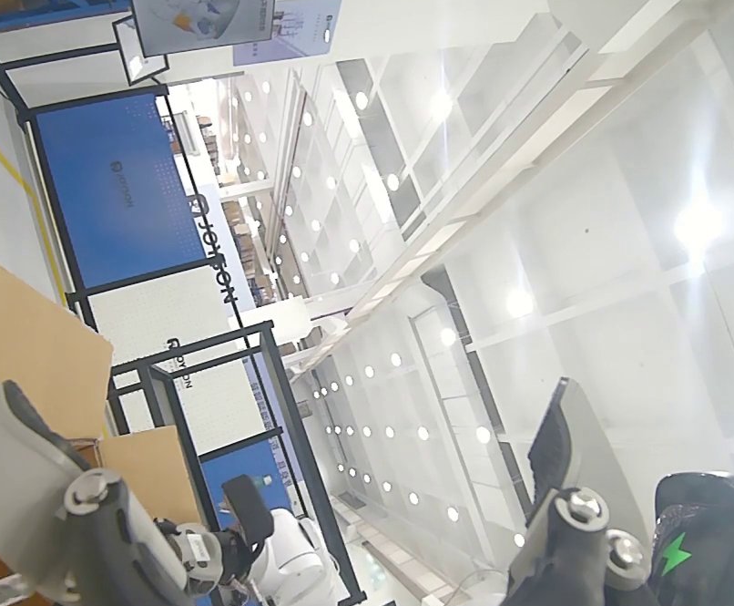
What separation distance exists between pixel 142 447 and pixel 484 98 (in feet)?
19.072

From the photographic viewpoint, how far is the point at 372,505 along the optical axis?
6.651 m

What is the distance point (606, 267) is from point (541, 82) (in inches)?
83.88

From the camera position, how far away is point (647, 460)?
4418 millimetres

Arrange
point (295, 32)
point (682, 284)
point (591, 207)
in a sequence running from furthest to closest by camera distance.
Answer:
1. point (591, 207)
2. point (682, 284)
3. point (295, 32)

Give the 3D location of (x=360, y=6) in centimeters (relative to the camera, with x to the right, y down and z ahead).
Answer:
(-5.7, -234.0, 372.1)

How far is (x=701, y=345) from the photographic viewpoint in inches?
168.07

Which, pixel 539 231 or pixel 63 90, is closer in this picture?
pixel 63 90

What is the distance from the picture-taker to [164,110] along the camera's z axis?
3.835m

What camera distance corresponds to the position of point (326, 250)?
22.248ft

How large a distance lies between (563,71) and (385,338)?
4.028 meters

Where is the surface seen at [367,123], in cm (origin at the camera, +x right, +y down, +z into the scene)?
(0.0, -231.5, 600.3)

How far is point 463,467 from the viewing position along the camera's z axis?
609.9 cm

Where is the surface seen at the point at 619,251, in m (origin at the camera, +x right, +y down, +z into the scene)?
(2.735, -0.558, 4.896)

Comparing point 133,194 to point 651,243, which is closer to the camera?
point 133,194

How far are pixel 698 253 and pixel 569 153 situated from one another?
1.860 meters

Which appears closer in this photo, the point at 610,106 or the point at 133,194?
the point at 133,194

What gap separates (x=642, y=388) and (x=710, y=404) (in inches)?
23.85

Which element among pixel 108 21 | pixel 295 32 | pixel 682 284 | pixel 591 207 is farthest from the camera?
pixel 591 207

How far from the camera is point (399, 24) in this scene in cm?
406.4

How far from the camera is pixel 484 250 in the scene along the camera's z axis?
609.3cm

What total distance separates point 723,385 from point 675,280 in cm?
110.9

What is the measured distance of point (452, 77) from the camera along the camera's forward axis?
540.4 cm
